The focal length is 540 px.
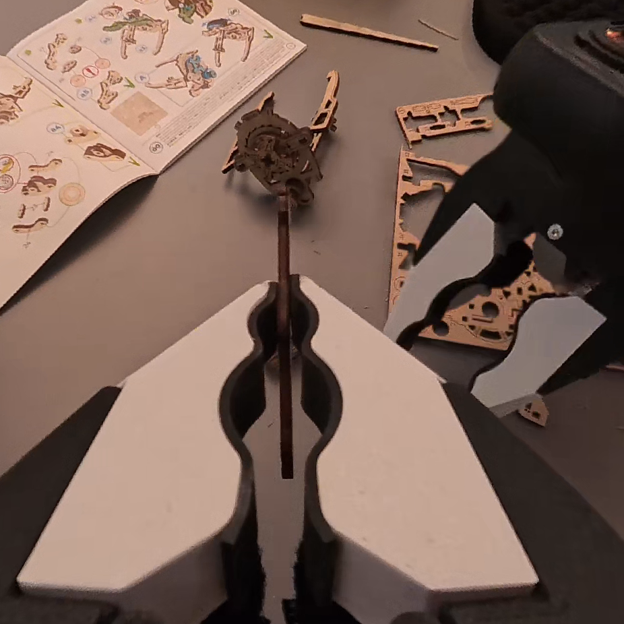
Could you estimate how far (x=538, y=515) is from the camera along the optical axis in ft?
0.239

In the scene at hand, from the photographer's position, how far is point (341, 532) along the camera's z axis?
6.9 cm

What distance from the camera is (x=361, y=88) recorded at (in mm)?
398

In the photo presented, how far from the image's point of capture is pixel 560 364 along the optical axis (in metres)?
0.222

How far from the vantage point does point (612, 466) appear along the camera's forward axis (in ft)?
1.016

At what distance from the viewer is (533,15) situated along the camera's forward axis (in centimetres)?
42.3

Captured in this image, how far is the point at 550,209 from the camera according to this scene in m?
0.220

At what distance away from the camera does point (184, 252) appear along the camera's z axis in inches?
12.93
